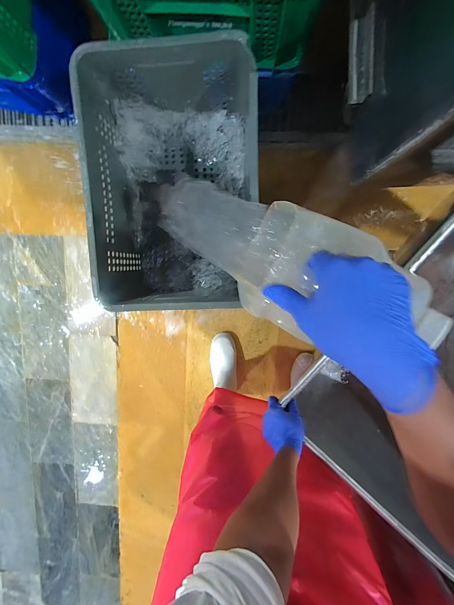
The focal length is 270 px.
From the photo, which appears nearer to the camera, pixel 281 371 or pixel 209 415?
pixel 209 415

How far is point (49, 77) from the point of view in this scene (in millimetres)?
816

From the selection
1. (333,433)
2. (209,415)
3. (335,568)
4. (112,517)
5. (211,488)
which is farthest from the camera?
(112,517)

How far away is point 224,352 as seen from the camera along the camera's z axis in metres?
1.037

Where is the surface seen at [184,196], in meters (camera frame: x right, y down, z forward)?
(-0.093, -0.233, 0.592)

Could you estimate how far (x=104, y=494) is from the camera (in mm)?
1227

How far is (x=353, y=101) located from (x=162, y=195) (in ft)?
1.721

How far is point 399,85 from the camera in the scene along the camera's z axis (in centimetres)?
54.5

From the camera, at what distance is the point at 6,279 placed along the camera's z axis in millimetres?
1100

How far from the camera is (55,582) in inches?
51.76

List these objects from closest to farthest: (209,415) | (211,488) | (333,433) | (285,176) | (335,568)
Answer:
(335,568)
(211,488)
(333,433)
(209,415)
(285,176)

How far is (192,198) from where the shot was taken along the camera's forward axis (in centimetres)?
56.7

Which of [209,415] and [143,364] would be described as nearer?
[209,415]

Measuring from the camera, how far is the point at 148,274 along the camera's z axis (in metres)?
0.806

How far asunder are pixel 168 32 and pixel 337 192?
2.232ft

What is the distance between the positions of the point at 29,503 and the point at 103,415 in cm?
61.5

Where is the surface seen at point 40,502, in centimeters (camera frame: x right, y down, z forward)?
(-87.2, 93.6, 125.7)

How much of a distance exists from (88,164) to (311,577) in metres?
0.808

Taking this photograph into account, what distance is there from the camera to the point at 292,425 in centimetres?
56.4

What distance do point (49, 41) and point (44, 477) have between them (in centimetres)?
166.8

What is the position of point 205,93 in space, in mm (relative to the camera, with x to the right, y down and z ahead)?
(-53, -528, 678)

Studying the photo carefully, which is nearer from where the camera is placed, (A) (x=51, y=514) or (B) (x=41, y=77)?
(B) (x=41, y=77)

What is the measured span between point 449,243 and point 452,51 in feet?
1.794
